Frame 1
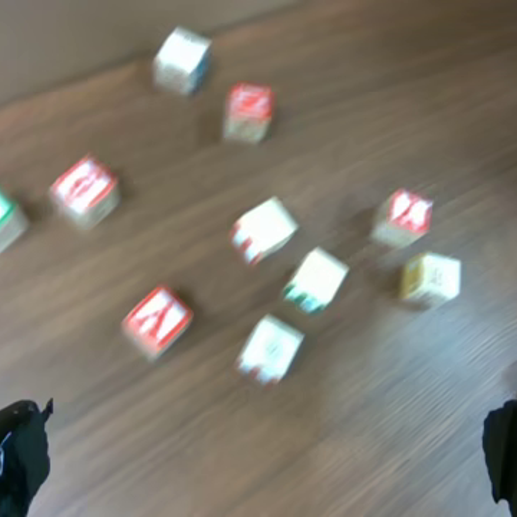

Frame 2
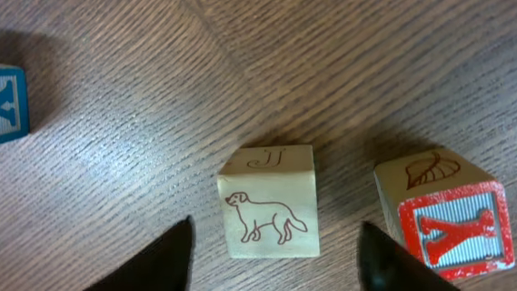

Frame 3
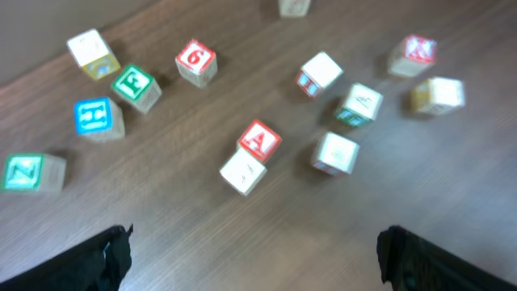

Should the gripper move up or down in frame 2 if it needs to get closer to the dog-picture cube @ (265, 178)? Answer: up
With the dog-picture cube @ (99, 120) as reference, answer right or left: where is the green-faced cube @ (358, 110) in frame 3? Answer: right
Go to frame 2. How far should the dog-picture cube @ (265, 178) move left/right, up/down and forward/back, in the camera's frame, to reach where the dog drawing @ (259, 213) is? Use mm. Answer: 2 to the left; 11 down; 2 forward
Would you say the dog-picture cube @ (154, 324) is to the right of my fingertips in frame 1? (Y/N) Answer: N
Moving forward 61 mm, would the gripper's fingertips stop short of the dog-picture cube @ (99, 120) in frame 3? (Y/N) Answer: Y
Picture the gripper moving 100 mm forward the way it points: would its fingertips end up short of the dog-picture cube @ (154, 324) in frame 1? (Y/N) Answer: Y
